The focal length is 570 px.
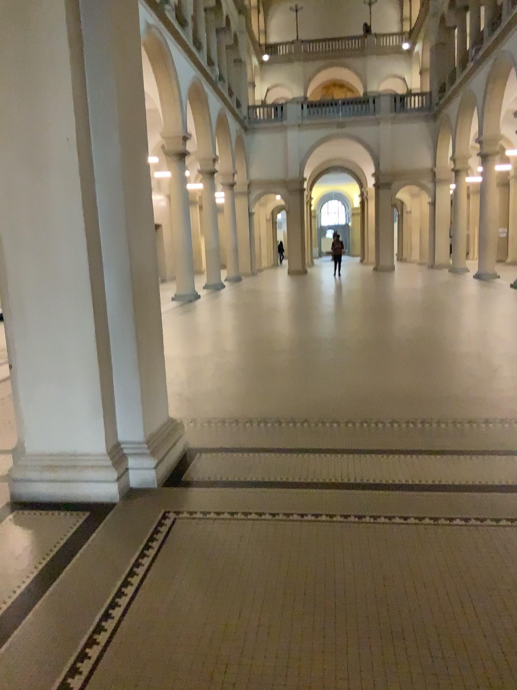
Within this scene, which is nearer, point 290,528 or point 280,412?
point 290,528

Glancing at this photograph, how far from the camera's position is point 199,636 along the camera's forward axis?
2.23m

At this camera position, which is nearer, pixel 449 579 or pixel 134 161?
pixel 449 579

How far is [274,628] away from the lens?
2.26 m

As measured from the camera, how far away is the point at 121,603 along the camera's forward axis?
248 cm

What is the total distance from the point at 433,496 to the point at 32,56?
135 inches

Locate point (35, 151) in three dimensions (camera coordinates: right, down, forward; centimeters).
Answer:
(-129, -108, 332)

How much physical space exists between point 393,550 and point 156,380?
1862 millimetres

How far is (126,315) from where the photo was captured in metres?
3.75

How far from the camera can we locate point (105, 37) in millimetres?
3475

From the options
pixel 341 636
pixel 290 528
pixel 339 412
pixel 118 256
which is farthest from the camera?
pixel 339 412

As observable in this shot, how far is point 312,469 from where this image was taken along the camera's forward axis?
3846mm

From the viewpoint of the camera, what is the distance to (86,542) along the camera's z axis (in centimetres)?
301

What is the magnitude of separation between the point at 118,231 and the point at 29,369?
1021mm

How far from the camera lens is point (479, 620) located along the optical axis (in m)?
2.29

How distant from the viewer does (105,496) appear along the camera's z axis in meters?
3.47

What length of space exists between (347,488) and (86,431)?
1.67m

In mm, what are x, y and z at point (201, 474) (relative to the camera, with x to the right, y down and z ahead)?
(-373, 921, 3848)

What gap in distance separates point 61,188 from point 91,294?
633 millimetres

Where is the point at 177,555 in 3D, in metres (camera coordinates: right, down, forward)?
(-0.40, 1.09, 2.86)

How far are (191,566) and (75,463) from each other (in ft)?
3.91

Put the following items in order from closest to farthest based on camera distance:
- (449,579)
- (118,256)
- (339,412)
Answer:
(449,579) < (118,256) < (339,412)

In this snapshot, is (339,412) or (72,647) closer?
(72,647)
